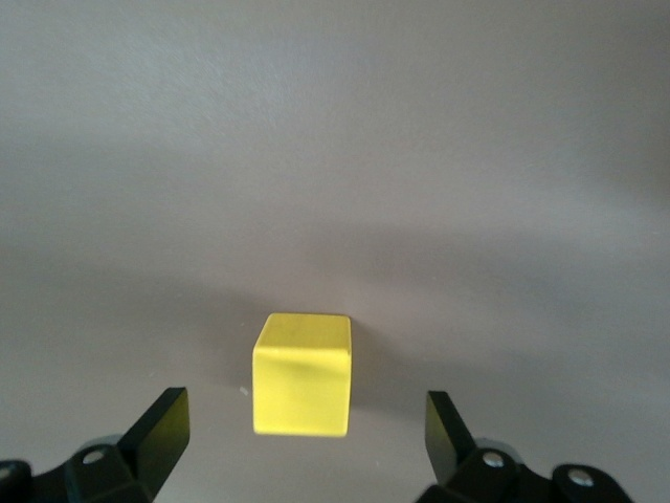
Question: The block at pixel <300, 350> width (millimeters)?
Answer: Somewhere near 50 mm.

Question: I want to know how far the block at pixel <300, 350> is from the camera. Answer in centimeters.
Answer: It's 20.6 cm away.

